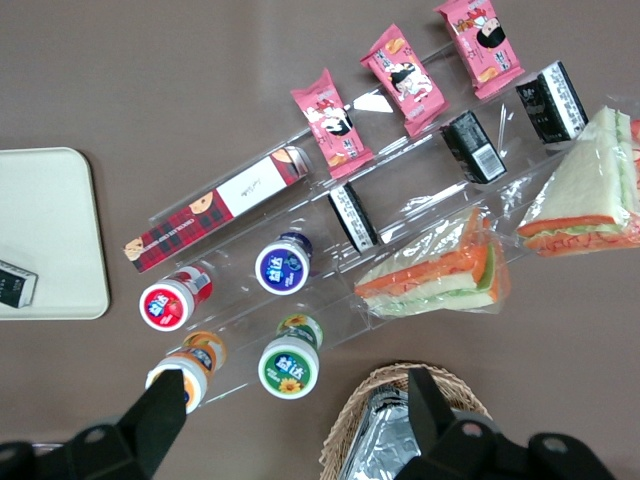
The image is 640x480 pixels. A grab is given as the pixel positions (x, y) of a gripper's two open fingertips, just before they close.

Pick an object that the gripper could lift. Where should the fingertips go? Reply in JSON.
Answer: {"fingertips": [[449, 164], [491, 138]]}

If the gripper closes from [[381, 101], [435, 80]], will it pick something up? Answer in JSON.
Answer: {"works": true}

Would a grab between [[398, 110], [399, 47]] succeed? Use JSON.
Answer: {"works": false, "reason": "too_narrow"}

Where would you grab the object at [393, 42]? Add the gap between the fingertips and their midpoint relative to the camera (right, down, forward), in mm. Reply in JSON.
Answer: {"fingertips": [[380, 101], [426, 67]], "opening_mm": 69, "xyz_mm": [98, -195, 479]}

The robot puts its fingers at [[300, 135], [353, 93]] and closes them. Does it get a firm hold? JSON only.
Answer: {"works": true}

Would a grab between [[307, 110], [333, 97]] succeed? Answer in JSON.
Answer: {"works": false, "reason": "too_narrow"}

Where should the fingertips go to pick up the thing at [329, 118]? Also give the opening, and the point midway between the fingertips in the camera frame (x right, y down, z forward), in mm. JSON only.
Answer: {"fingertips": [[309, 141], [355, 114]], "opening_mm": 69, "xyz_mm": [10, -145, 496]}

